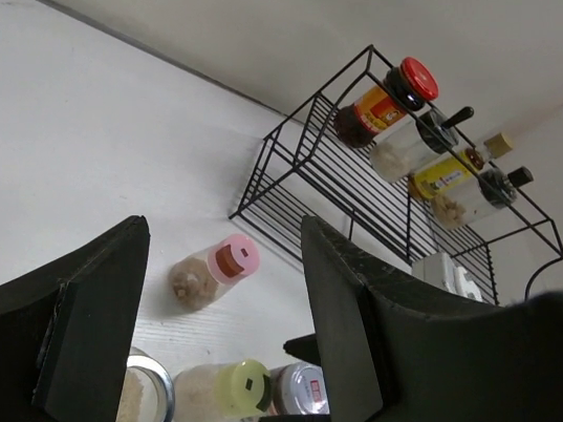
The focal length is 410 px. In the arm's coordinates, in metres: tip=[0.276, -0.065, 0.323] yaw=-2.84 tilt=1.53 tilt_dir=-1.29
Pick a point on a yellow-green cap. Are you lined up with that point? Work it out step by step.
Yellow-green cap: pixel (242, 388)
Going straight down, the gripper lands at: (34, 374)
Gap right in the image ≈ 0.157 m
Gap up in the image ≈ -0.011 m
Image right, in the arm's axes = (cos(yaw), sin(yaw)) = (cos(-2.84), sin(-2.84)) = (-0.955, -0.297)
Image up, in the arm's axes = (-sin(yaw), cos(yaw)) = (0.297, -0.955)
Move = gap right × image right + gap up × image up = 0.157 × (-0.955, -0.297) + (-0.011) × (0.297, -0.955) = (-0.153, -0.036) m
New position = tip + move = (0.276, -0.065) + (-0.153, -0.036) = (0.123, -0.101) m
Length of the move = √((-0.153)² + (-0.036)²) = 0.157 m
Lined up (within 0.02 m)? 0.157 ≥ 0.02, so no
